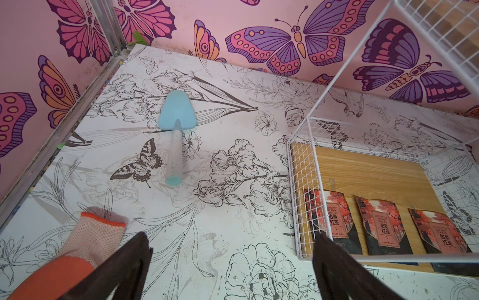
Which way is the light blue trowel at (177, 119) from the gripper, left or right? Left.
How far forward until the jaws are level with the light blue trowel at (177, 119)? ~0.257 metres.
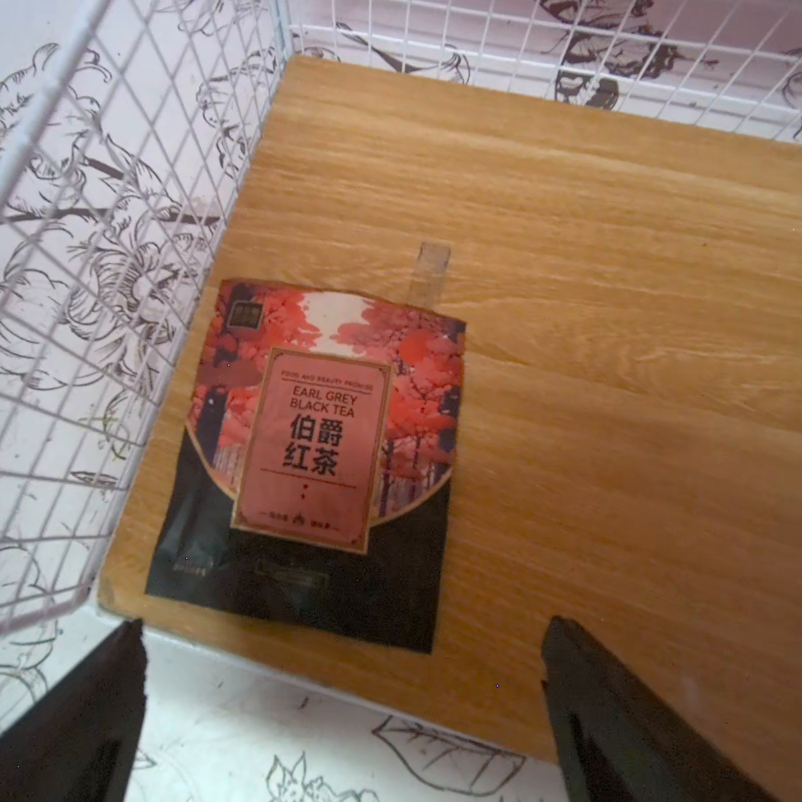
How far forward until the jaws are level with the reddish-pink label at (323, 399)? ~0.054 metres.
